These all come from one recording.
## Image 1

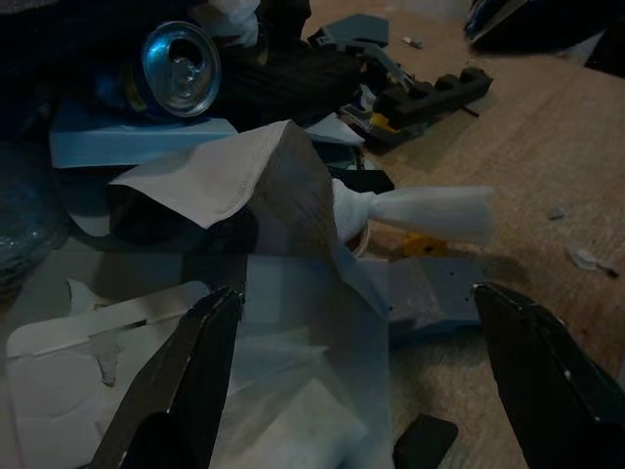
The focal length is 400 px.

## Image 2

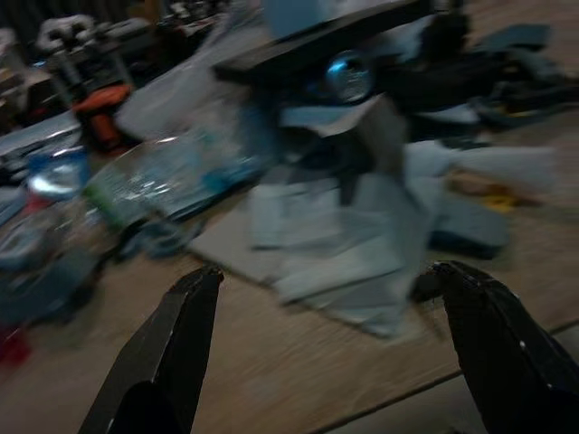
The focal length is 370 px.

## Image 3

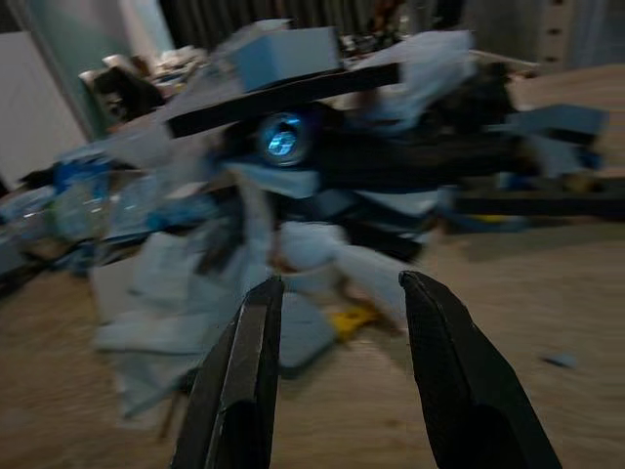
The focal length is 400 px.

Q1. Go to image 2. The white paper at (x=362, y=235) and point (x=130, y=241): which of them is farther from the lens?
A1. point (x=130, y=241)

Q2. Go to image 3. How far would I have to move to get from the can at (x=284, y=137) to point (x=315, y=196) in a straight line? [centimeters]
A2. 6.8

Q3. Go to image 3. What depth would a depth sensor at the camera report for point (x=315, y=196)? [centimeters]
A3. 39.7

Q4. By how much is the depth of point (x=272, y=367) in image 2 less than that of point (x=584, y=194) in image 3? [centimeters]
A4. 5.6

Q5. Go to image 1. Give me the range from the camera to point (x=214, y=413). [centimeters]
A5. 8.3

